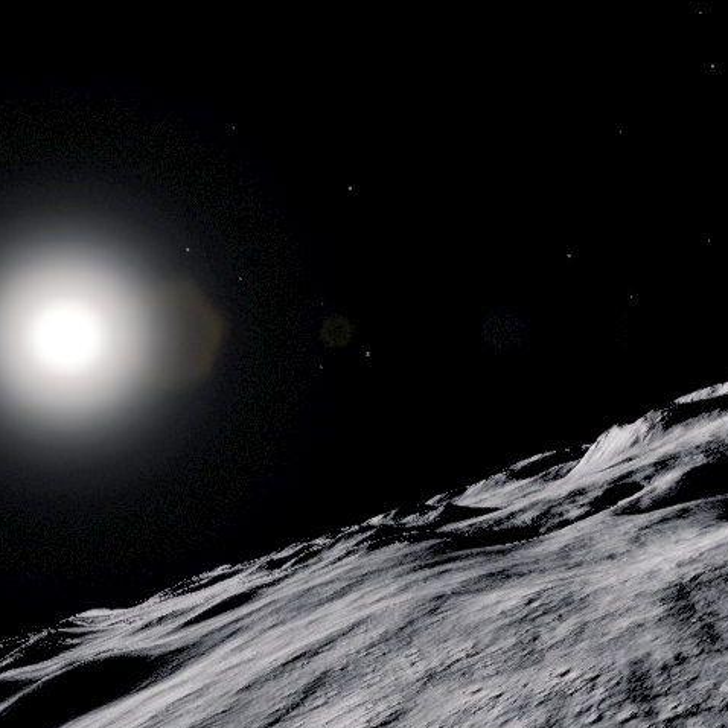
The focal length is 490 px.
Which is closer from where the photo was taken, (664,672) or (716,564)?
(664,672)

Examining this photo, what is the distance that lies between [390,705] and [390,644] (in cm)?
1897

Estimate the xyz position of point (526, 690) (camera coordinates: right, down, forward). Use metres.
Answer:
(13.01, 25.40, 38.62)

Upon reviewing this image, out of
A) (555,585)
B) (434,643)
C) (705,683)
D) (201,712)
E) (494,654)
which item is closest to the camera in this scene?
(705,683)

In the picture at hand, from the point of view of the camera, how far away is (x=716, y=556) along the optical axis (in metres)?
52.2

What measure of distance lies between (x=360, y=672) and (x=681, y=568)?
38.8m

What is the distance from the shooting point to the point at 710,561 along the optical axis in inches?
2012

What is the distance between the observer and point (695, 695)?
96.6 ft

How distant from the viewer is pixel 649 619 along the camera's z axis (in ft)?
139

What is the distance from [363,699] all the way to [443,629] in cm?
1510

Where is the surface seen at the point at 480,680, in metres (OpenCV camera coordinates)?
(10.77, 27.92, 44.25)

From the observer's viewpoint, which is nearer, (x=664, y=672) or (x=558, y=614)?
(x=664, y=672)

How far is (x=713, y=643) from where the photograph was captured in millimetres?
34545

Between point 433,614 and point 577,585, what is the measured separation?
2149cm

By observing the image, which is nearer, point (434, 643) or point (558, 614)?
point (558, 614)

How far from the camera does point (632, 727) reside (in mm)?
28593

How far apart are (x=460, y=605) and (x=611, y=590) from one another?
83.4 ft

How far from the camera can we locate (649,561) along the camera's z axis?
2612 inches

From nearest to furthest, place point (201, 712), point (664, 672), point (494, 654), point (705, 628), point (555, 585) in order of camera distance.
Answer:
point (664, 672), point (705, 628), point (494, 654), point (555, 585), point (201, 712)

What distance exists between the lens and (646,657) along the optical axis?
119 ft

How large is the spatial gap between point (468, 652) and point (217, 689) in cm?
4864

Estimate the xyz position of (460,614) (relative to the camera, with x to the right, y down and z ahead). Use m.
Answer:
(13.70, 33.68, 66.98)

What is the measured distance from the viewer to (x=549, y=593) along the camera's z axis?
62505 millimetres
